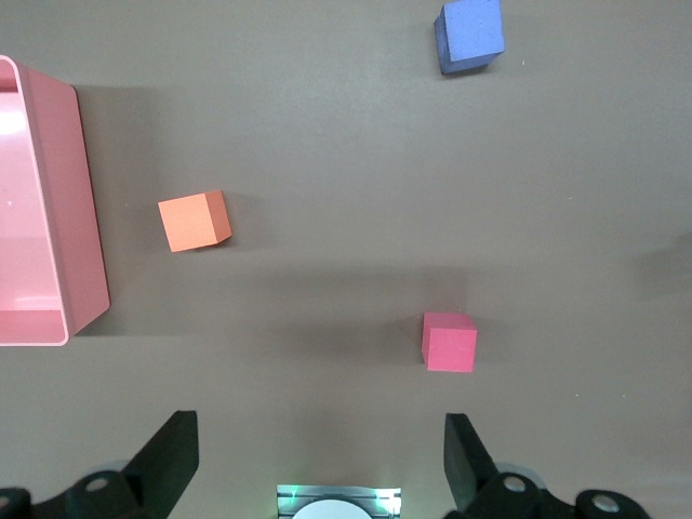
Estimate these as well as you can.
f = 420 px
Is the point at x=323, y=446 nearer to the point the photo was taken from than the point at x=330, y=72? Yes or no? No
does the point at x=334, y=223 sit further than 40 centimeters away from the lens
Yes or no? Yes
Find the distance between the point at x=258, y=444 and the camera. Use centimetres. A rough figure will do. I'd estimate 64 centimeters.
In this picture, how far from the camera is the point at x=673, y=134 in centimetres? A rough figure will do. 52 centimeters or so.
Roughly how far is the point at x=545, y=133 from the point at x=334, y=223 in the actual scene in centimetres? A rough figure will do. 29 centimeters or so.
